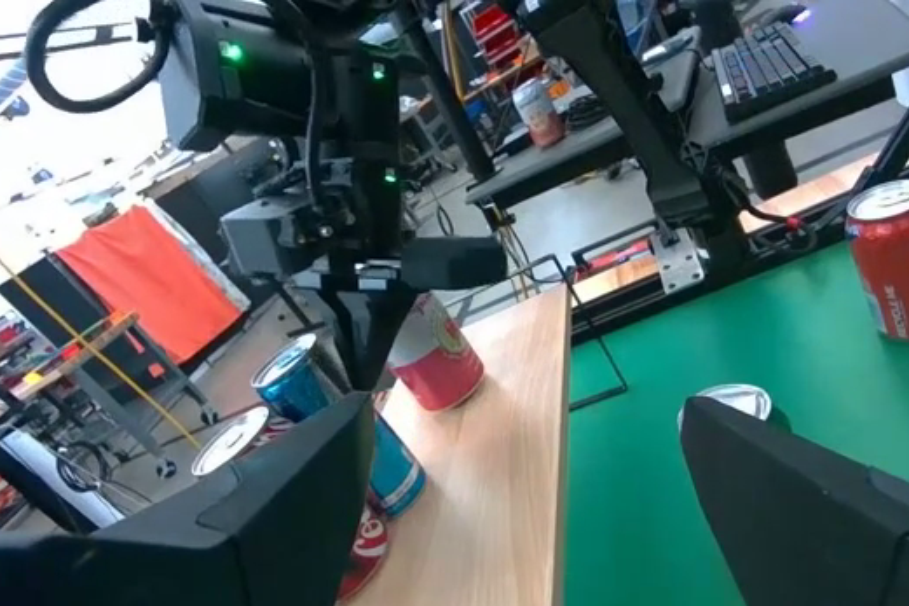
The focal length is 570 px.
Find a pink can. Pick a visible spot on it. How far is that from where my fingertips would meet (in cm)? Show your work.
Where the fingertips would meet: pixel (530, 418), depth ≈ 11.0 cm
Pink can: pixel (435, 364), depth ≈ 45.4 cm
Ahead = object depth - fingertip depth = 45.4 - 11.0 = 34.4 cm
Right of the fingertips ≈ -4.4 cm
Down from the fingertips ≈ 1.7 cm
Distance = √(ahead² + right² + down²) = √(34.4² + (-4.4)² + 1.7²) = 34.7 cm
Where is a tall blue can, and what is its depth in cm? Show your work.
Location: (292, 385)
Edges: (263, 401), (318, 367)
Apparent size = √((318 - 263)² + (401 - 367)²) = 65 px
Physical size ≈ 4.0 cm
Depth = focal length · physical size / apparent size = 570 · 4.0 / 65 = 35.1 cm
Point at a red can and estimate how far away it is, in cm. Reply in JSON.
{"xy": [897, 224], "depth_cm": 41.4}
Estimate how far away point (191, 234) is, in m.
5.043
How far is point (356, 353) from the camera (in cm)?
36.2
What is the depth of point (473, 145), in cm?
115.0
